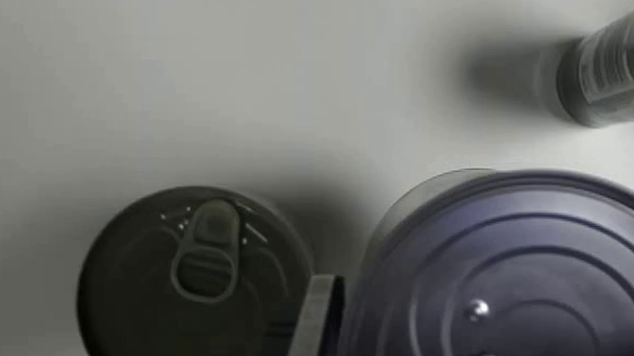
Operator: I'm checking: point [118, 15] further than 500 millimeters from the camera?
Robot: No.
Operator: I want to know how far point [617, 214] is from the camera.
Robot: 143 millimeters.
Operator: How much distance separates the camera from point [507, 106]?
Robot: 343 millimeters.
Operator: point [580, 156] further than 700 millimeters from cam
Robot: No.
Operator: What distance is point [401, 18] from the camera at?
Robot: 344 millimeters.
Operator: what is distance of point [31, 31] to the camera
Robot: 345 millimeters.
